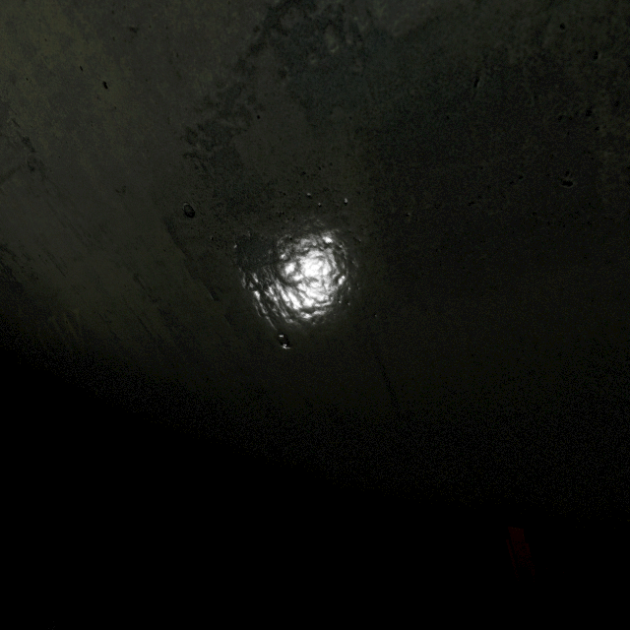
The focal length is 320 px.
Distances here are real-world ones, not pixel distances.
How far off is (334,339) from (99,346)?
53.0 inches

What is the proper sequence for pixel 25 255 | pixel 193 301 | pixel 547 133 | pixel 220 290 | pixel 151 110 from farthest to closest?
1. pixel 25 255
2. pixel 193 301
3. pixel 220 290
4. pixel 151 110
5. pixel 547 133

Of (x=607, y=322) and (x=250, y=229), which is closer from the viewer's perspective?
(x=607, y=322)

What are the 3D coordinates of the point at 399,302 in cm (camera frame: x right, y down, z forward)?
(22, -3, 82)

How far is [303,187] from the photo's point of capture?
751 millimetres

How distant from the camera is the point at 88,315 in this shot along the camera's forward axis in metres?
1.50

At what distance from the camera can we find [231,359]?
1.25m

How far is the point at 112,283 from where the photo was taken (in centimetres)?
127

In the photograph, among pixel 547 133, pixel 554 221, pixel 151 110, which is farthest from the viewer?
pixel 151 110

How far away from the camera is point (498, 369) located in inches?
32.2

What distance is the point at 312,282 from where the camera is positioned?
89 centimetres

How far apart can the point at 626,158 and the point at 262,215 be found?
0.72 metres

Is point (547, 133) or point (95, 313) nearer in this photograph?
point (547, 133)

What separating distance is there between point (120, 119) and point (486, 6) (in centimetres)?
86

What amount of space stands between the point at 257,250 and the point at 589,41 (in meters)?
0.75

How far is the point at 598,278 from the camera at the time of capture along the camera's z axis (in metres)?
0.62

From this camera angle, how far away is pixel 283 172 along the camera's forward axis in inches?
29.6

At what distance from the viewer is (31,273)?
4.88ft

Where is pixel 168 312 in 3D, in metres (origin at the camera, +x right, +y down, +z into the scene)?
(-0.57, -0.01, 1.24)

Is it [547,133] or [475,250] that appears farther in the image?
[475,250]

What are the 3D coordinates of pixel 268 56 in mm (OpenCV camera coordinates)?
(-94, -518, 632)

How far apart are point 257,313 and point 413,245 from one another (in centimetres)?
55

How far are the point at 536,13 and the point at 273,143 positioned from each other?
499 millimetres
